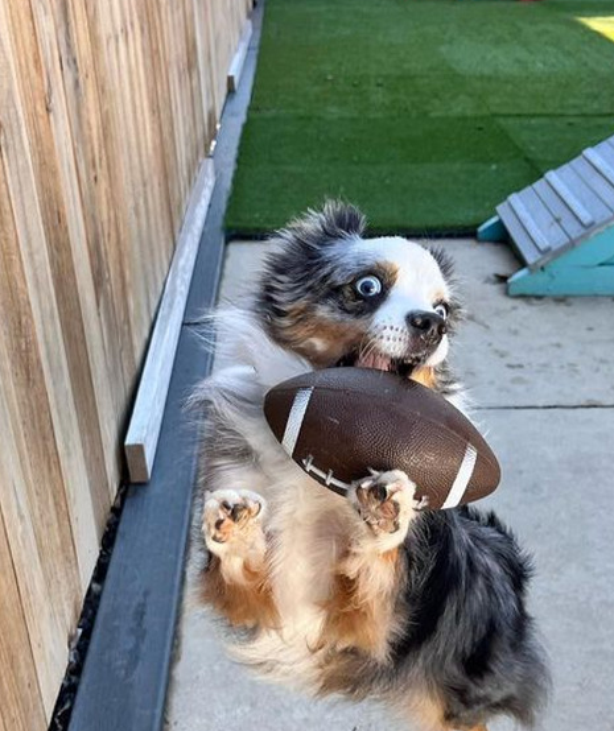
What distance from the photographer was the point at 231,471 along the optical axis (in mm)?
2152

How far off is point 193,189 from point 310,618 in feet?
12.0

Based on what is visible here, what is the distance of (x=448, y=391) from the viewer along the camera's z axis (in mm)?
2225

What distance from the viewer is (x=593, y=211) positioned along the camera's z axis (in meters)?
4.75

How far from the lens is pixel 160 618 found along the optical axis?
261 centimetres

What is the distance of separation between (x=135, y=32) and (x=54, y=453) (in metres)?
2.10

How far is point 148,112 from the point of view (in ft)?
13.0

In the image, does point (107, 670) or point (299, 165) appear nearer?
point (107, 670)

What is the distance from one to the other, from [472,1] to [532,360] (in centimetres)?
1045

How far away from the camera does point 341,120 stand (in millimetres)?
7528

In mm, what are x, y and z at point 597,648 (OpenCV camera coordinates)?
(807, 788, 2538)

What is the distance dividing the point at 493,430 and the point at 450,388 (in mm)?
1401

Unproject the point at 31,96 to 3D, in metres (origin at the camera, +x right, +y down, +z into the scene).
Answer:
(-0.66, -0.64, 2.22)

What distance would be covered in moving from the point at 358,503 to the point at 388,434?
0.48 feet

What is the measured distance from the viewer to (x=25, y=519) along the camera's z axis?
2.00 metres

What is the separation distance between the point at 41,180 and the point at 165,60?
8.10 ft

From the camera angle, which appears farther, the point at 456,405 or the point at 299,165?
the point at 299,165

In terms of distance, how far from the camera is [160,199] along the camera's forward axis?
4189 mm

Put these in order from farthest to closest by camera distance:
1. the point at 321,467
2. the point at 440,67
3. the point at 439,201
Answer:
the point at 440,67 → the point at 439,201 → the point at 321,467

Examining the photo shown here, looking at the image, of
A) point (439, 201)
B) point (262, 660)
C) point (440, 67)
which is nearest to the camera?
point (262, 660)

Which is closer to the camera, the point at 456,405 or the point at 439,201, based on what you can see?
the point at 456,405

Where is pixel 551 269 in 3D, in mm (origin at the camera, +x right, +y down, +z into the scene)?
(1225, -475, 4717)

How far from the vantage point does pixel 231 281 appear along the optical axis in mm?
4809
